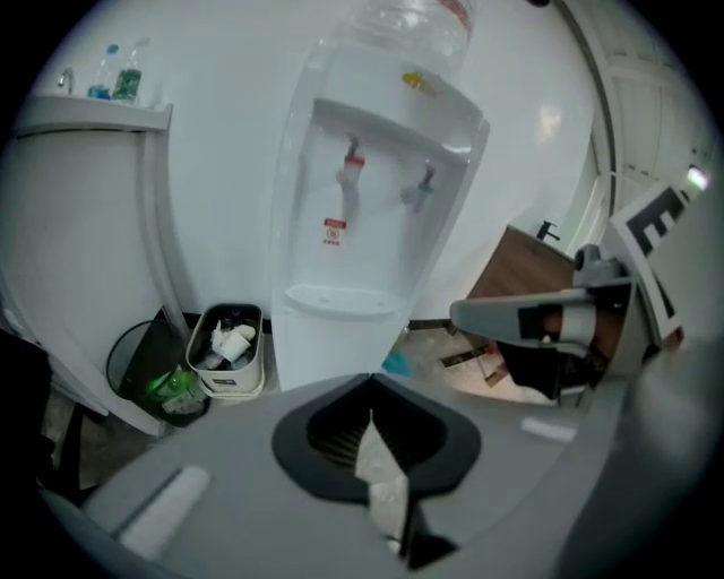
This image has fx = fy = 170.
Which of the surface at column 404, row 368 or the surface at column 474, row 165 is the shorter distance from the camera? The surface at column 474, row 165.
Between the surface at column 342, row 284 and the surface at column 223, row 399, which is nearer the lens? The surface at column 342, row 284.
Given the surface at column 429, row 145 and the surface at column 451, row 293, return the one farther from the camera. The surface at column 451, row 293.
